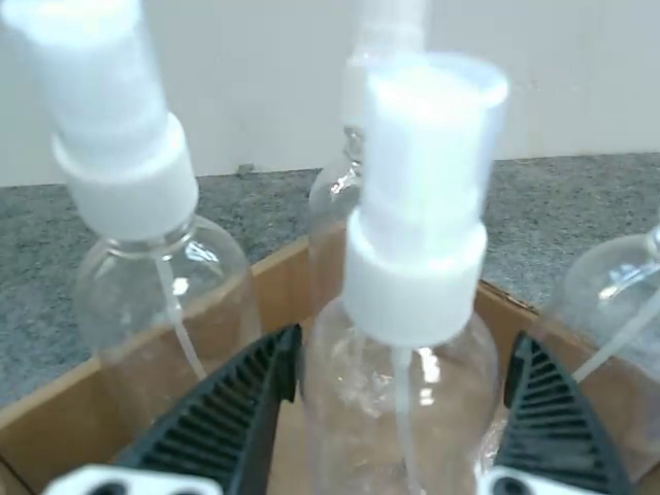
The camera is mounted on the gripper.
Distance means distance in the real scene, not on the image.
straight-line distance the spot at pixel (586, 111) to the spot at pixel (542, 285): 16.1 cm.
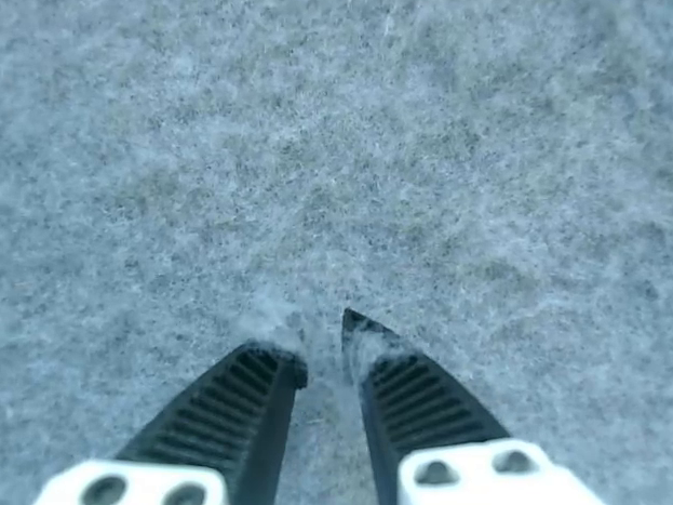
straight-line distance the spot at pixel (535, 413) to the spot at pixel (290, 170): 9.3 cm.
